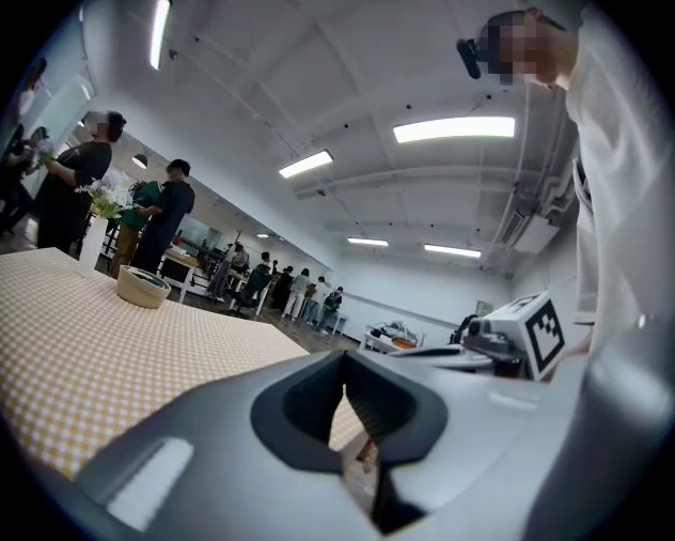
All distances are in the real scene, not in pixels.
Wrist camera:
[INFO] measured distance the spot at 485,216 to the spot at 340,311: 4.8 m
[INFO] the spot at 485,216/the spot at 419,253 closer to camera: The spot at 485,216
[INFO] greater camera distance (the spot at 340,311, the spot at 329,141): The spot at 340,311
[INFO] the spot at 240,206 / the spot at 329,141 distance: 2.3 m
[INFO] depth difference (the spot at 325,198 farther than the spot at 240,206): 0.7 m
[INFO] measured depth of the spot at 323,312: 5.1 m
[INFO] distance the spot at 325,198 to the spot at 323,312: 3.4 m
